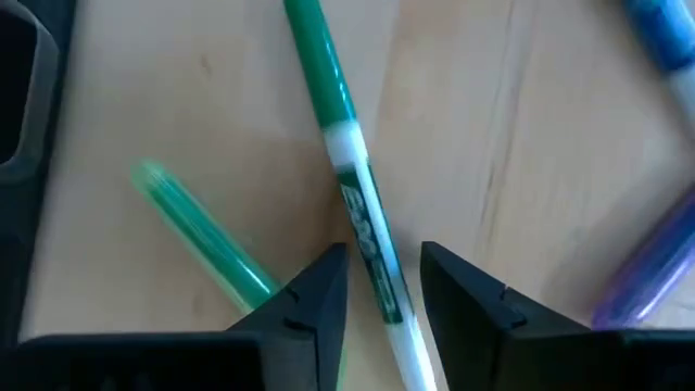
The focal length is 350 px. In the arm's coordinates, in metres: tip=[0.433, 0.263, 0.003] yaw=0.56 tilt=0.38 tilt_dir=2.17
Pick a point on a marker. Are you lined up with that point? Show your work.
Marker: pixel (333, 109)
Going straight down, the gripper lands at: (387, 255)
Error right in the picture ≈ -0.017 m
Error up in the picture ≈ 0.045 m
Picture right, in the arm's axes = (cos(yaw), sin(yaw)) = (cos(0.56), sin(0.56)) = (0.847, 0.531)
Picture up, in the arm's axes = (-sin(yaw), cos(yaw)) = (-0.531, 0.847)
Move = error right × picture right + error up × picture up = -0.017 × (0.847, 0.531) + 0.045 × (-0.531, 0.847) = (-0.038, 0.029) m
New position = tip + move = (0.433, 0.263) + (-0.038, 0.029) = (0.395, 0.292) m
Length of the move = √((-0.038)² + 0.029²) = 0.048 m
Lined up (within 0.02 m)? 0.048 ≥ 0.02, so no
